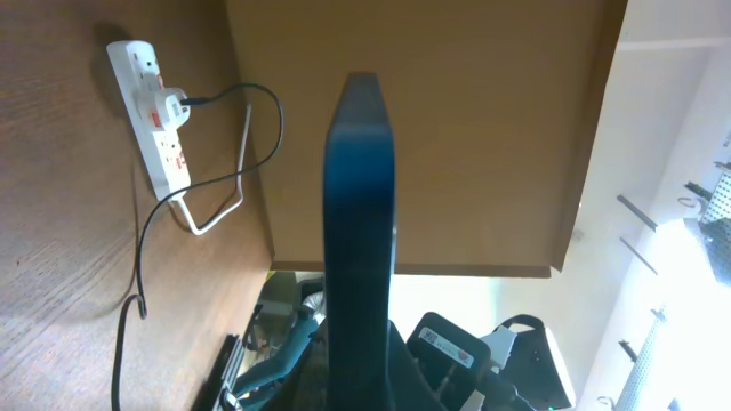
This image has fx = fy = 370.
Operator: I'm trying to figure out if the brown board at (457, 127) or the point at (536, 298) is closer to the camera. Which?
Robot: the brown board at (457, 127)
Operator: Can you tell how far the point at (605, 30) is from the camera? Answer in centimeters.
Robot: 73.1 cm
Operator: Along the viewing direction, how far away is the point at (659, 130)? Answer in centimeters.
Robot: 238.4 cm
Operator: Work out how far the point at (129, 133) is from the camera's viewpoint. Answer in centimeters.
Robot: 46.0 cm
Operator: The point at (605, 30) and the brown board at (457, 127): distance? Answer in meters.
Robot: 0.340 m
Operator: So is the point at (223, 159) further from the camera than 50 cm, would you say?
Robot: yep
